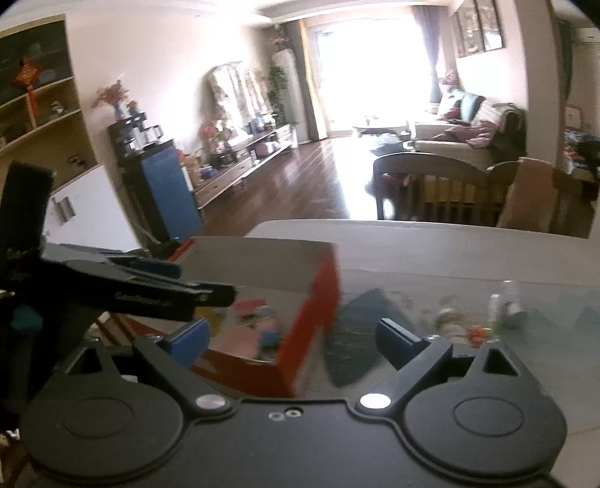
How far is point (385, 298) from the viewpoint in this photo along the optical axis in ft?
1.431

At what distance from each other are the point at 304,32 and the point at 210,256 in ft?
15.952

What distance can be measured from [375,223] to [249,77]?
3.804m

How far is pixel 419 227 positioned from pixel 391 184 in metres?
2.103

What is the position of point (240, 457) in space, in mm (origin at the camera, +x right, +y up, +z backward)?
(-10, -38, -43)

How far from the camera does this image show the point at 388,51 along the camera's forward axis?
340.9cm

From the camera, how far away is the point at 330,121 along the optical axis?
15.001ft

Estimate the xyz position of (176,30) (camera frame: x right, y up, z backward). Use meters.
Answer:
(-1.303, 2.547, -2.141)

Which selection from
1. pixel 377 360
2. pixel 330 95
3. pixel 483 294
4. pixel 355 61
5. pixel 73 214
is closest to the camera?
pixel 377 360

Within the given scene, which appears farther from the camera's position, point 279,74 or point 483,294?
point 279,74

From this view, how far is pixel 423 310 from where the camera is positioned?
397mm

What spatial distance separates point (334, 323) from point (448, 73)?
471.1cm

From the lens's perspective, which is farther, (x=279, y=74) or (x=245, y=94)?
(x=279, y=74)

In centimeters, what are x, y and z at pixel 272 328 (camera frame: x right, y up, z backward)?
(-2.9, -9.5, -37.4)

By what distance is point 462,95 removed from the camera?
2.545 meters

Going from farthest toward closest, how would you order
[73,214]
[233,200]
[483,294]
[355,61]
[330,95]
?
[330,95] > [355,61] > [233,200] > [73,214] > [483,294]

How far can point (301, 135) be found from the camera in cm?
458.3

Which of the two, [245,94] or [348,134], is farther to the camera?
[348,134]

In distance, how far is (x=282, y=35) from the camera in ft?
11.892

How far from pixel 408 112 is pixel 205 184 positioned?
10.780 feet

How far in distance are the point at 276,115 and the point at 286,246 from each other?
4289 millimetres

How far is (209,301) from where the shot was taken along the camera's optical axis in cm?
19.6

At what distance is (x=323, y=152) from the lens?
3.960 meters
